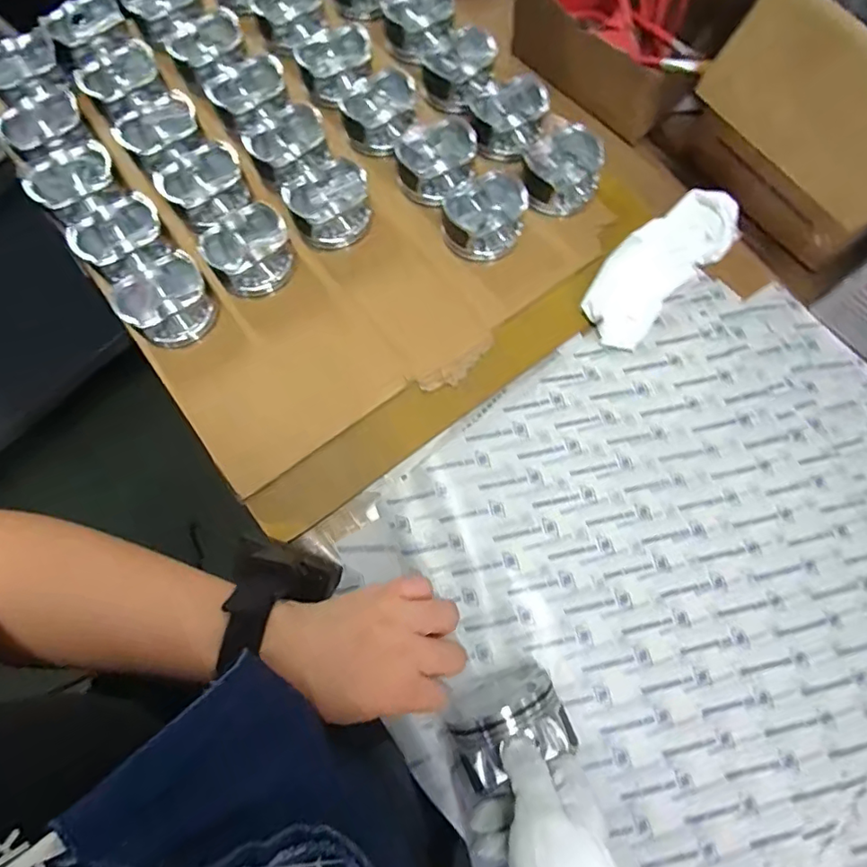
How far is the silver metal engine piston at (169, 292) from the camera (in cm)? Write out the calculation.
Opposite edges: (123, 322), (204, 277)
True span ≈ 8.8 cm
Apparent span = √((204 − 123)² + (322 − 277)²) = 93 px
Focal length ≈ 540 px
Depth = focal length × true span / apparent span = 540 × 8.8 / 93 = 51.1 cm
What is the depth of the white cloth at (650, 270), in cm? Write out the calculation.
Opposite edges: (727, 193), (596, 330)
True span ≈ 18.8 cm
Apparent span = √((727 − 596)² + (330 − 193)²) = 190 px
Depth = focal length × true span / apparent span = 540 × 18.8 / 190 = 53.4 cm
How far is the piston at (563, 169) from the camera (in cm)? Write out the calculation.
Opposite edges: (563, 122), (563, 217)
True span ≈ 9.9 cm
Apparent span = 217 − 122 = 95 px
Depth = focal length × true span / apparent span = 540 × 9.9 / 95 = 56.3 cm
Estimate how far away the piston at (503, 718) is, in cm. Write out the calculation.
Opposite edges: (455, 679), (509, 791)
True span ≈ 9.0 cm
Apparent span = √((509 − 455)² + (791 − 679)²) = 124 px
Depth = focal length × true span / apparent span = 540 × 9.0 / 124 = 39.2 cm
